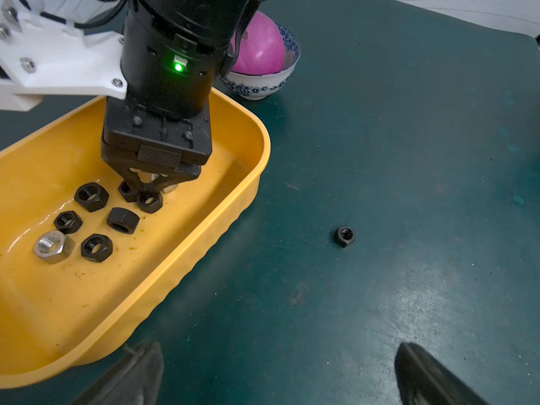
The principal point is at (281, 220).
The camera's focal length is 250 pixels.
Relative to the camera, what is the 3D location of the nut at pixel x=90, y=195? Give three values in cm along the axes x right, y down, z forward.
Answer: (-18.6, -1.9, 24.7)
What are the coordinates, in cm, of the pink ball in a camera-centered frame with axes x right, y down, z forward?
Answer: (-1.9, -16.6, 27.3)
